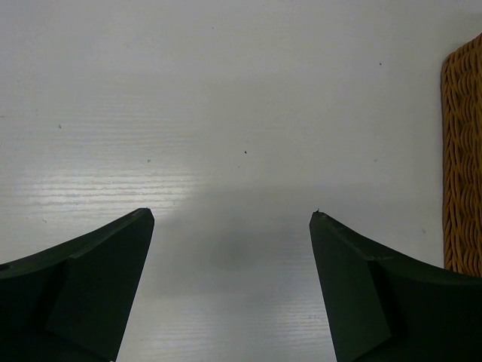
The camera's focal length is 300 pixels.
the wicker tray near [462, 65] depth - 27.7 centimeters.
the wicker tray near [462, 65] L-R distance from jaws - Right 21.4 centimeters.
